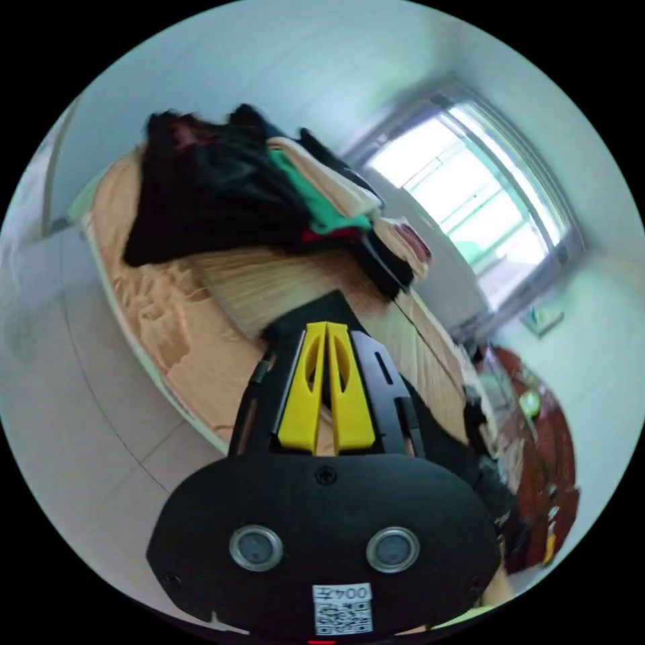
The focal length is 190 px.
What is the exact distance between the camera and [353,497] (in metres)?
0.040

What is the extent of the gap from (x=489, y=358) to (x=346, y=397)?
2.897 meters

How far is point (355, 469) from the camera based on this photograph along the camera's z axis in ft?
0.152

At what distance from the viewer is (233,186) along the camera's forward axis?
252mm

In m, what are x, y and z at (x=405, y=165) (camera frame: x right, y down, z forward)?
(1.239, -2.569, 2.156)

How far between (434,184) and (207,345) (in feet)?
11.365

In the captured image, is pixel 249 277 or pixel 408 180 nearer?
pixel 249 277

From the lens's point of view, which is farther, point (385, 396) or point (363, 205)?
point (363, 205)

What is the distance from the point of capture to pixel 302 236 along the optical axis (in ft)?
1.660

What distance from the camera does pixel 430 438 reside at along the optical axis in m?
0.466

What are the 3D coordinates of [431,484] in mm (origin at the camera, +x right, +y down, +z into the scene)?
(32, 47, 40)

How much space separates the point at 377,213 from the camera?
2.425 feet

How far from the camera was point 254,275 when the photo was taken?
1.254 ft

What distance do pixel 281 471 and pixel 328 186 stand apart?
0.594 metres

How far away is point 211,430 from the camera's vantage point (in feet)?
0.872

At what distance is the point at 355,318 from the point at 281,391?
1.565 feet

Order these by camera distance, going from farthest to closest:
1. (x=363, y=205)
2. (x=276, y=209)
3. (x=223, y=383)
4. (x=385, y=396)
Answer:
(x=363, y=205) > (x=276, y=209) > (x=223, y=383) > (x=385, y=396)

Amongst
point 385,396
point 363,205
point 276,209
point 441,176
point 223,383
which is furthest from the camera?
point 441,176

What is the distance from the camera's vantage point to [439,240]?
242.2 centimetres

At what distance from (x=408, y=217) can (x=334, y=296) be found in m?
2.758

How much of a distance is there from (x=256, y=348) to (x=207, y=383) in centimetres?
9.7

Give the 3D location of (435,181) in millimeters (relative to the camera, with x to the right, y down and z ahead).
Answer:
(1685, -2285, 2094)

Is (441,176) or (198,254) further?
(441,176)
